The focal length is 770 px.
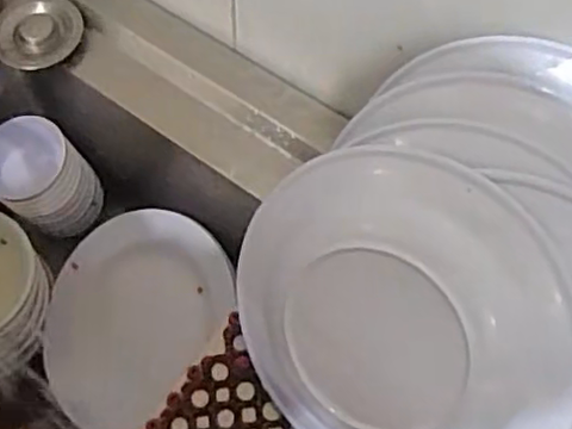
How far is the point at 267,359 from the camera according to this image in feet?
1.81

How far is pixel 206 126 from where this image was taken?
671mm

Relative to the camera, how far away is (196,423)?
56.7 cm

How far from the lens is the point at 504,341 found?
0.46 metres

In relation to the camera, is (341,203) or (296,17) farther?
(296,17)

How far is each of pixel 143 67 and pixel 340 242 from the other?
30.2 cm

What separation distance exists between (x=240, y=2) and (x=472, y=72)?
248 millimetres

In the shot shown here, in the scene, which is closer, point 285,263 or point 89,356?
point 285,263

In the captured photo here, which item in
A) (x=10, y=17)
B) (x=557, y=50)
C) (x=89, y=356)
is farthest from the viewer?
(x=89, y=356)

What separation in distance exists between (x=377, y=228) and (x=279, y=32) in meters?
0.24

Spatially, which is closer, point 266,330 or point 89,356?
point 266,330

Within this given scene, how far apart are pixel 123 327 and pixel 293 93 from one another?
1.108 ft

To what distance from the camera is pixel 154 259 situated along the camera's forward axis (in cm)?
79.6

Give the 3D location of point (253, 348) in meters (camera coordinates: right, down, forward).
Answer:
(-0.024, 0.095, 0.560)

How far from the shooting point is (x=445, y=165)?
0.46 metres

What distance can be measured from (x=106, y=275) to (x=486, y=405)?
0.47m

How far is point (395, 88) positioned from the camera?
50.7 centimetres

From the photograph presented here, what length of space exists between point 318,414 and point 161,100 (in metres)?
0.31

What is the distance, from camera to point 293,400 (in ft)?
1.78

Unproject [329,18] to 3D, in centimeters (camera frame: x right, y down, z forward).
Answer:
(3.3, -15.1, 58.5)

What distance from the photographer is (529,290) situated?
1.501 ft

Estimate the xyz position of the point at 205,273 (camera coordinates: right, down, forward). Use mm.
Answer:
(-81, 58, 772)

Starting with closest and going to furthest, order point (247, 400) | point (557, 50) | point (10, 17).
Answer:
point (557, 50) < point (247, 400) < point (10, 17)
